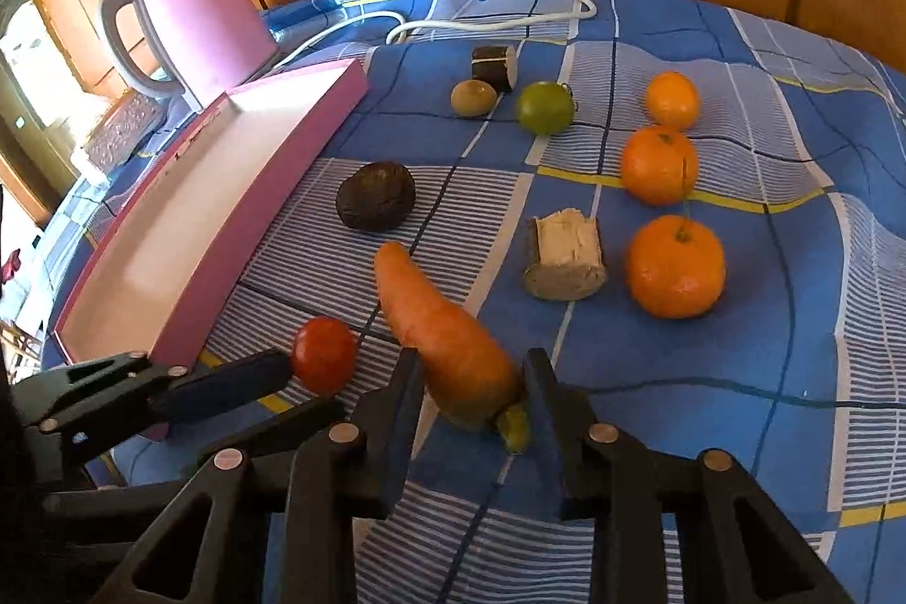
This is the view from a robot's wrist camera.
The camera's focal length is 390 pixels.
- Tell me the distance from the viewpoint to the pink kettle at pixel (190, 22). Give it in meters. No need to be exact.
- Roughly 0.29 meters
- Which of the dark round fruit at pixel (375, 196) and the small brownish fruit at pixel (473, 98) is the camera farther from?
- The small brownish fruit
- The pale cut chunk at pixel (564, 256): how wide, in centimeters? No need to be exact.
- Roughly 3 centimeters
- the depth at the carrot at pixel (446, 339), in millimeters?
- Roughly 115 millimeters
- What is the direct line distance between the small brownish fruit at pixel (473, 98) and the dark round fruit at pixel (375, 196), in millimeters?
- Roughly 97 millimeters
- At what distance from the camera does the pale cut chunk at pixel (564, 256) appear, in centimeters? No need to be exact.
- Roughly 13 centimeters
